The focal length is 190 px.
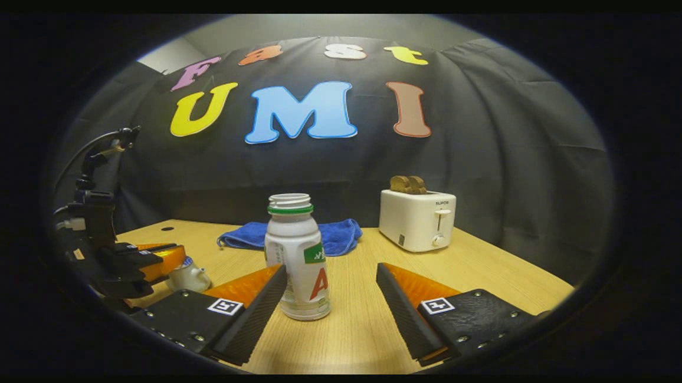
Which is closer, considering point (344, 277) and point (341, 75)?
point (344, 277)

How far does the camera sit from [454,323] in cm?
5.1

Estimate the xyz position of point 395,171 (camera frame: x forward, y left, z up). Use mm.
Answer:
(639, -185, 79)

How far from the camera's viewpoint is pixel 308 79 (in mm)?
601

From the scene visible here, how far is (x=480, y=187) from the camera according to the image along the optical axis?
0.671 meters

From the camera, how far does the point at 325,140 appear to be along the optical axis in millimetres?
618

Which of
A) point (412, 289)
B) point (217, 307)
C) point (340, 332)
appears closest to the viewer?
point (217, 307)

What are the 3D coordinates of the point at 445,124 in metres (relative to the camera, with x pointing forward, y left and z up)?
(0.642, -0.407, 0.310)

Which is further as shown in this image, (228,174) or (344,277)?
(228,174)

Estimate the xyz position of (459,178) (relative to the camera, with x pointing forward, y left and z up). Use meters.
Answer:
(0.661, -0.466, 0.070)

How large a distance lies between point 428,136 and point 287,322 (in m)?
0.732

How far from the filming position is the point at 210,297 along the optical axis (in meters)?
0.064

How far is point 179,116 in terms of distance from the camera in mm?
552

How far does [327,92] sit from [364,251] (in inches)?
23.37

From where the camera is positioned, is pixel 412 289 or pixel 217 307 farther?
pixel 412 289

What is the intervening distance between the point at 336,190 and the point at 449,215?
1.179 ft

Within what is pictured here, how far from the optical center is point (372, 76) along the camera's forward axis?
2.018 feet

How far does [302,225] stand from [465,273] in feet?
1.087

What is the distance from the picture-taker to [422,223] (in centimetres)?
39.1

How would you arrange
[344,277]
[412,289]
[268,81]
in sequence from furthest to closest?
1. [268,81]
2. [344,277]
3. [412,289]

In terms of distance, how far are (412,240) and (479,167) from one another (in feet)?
1.837

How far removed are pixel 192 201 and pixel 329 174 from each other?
1.810ft

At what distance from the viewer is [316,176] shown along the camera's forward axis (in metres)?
0.623
